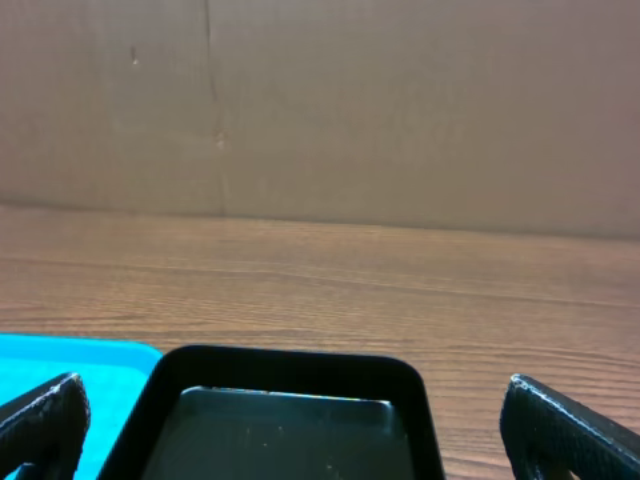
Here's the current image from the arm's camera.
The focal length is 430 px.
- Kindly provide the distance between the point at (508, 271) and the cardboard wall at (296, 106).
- approximately 33.8 centimetres
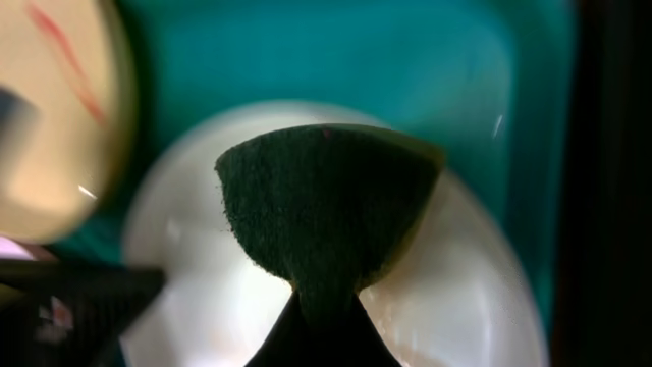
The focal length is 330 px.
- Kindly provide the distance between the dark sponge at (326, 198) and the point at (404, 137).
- approximately 6.6 centimetres
